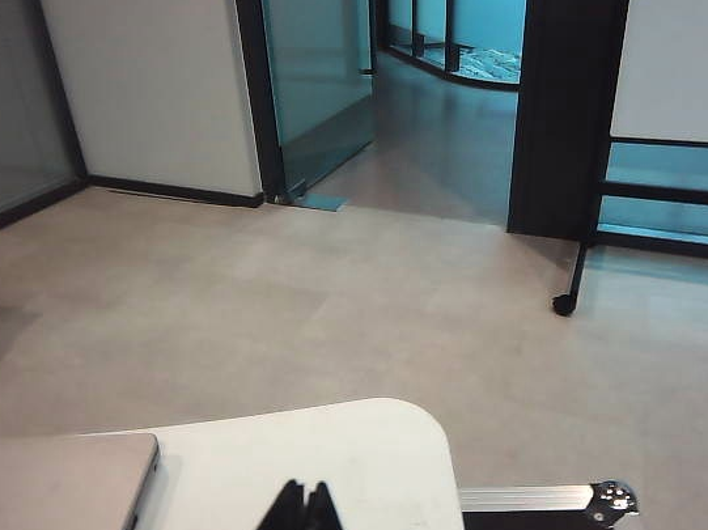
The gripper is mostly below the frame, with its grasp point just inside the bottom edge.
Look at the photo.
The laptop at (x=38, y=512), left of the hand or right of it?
left

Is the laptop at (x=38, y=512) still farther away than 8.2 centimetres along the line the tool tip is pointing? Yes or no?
Yes

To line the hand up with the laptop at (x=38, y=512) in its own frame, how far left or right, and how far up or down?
18.9 centimetres to the left / 22.4 centimetres down

